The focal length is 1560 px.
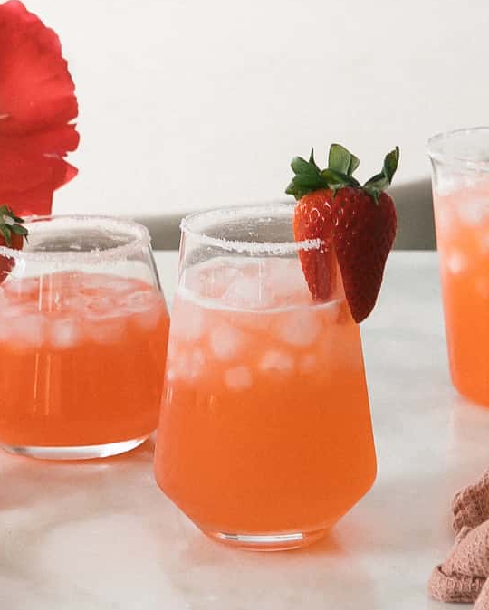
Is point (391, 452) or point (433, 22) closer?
point (391, 452)

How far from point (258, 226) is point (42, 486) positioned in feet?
0.62

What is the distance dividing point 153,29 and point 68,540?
1291 mm

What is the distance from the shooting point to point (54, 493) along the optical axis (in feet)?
2.68

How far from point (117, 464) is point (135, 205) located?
19.6 inches

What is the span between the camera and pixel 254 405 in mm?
724

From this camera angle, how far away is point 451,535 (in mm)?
768

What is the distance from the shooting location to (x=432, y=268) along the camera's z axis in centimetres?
120

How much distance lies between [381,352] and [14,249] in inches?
12.3

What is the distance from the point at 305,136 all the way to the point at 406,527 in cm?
79

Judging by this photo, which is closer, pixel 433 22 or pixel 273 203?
pixel 273 203

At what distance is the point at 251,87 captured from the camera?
1699 mm

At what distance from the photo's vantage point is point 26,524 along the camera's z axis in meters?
0.78

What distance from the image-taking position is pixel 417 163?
1387 millimetres

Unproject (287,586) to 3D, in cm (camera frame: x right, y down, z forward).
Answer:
(2, 13, 72)

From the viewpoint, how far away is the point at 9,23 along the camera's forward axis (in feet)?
2.85

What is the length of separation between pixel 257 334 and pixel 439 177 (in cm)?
25

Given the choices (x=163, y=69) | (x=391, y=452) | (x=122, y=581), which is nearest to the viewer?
(x=122, y=581)

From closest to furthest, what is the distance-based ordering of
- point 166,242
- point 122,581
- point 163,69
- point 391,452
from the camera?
point 122,581 < point 391,452 < point 166,242 < point 163,69

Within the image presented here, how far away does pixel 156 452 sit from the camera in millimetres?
778

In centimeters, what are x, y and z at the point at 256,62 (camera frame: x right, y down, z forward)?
(1, -28, 180)

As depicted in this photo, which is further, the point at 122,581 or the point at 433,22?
the point at 433,22

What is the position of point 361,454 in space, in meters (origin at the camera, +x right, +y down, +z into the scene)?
(0.06, 0.07, 0.75)
